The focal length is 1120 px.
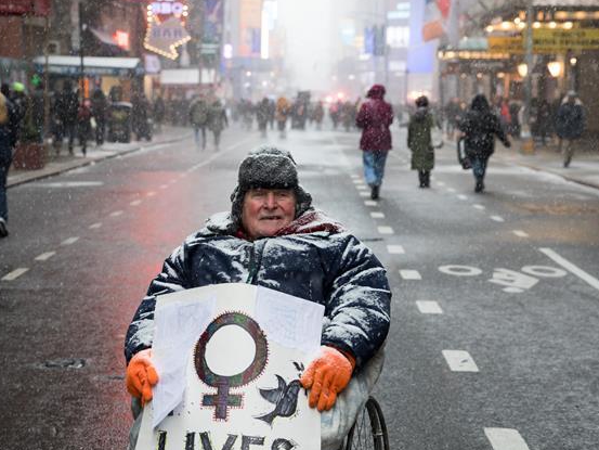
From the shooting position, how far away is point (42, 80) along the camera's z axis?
133 ft

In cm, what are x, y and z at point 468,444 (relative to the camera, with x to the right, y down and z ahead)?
(88, 114, 590)

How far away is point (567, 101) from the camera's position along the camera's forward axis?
3165 cm

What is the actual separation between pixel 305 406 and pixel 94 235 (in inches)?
476

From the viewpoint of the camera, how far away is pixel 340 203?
789 inches

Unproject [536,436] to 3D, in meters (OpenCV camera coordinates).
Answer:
(1.28, 1.14, 6.08)

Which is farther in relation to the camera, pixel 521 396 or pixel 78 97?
pixel 78 97

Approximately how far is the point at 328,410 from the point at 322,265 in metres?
0.56

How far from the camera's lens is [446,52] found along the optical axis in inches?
2043

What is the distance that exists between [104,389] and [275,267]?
3.63 m

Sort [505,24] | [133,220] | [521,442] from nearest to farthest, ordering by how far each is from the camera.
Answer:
[521,442] → [133,220] → [505,24]

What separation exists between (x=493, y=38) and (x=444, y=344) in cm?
3212

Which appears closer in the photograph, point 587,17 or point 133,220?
point 133,220

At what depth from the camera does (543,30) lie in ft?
119

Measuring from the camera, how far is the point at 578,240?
15.0m

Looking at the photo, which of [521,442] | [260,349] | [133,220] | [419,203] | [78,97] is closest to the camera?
[260,349]

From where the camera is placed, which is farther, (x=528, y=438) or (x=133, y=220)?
(x=133, y=220)

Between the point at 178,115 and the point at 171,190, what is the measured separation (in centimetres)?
5277

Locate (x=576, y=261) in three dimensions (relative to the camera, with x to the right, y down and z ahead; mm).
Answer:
(3165, 421, 12921)

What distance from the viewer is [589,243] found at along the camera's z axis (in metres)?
14.7

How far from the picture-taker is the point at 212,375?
326cm

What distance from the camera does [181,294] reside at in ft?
11.1

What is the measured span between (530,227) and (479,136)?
5.64 meters
